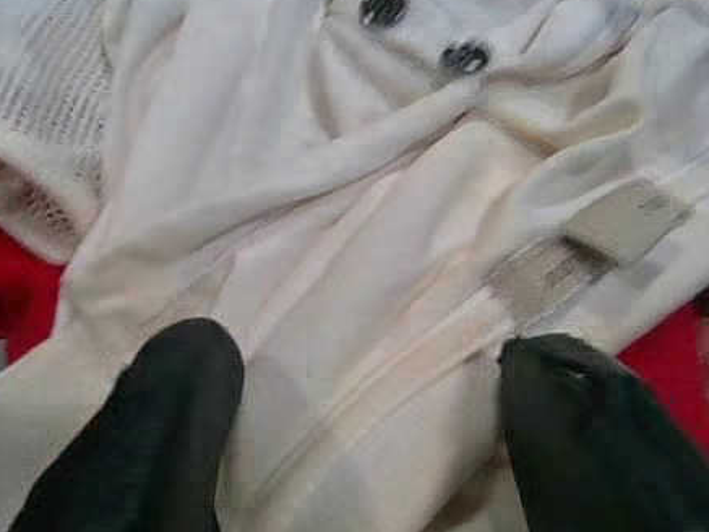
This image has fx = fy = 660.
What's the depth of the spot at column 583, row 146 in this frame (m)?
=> 0.13
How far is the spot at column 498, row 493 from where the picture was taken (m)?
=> 0.10
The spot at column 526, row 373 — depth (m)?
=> 0.10
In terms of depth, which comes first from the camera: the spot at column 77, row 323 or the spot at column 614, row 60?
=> spot at column 77, row 323
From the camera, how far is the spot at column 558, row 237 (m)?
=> 0.12
